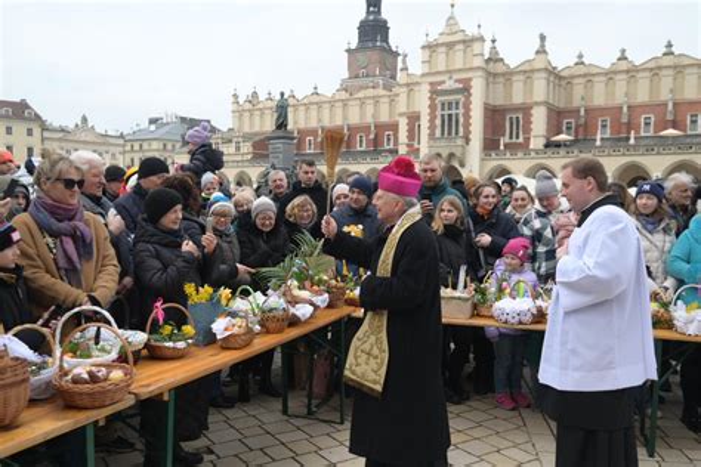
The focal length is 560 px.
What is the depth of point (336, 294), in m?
5.082
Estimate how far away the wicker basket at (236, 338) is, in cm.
368.2
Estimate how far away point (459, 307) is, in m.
4.867
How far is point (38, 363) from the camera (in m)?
2.607
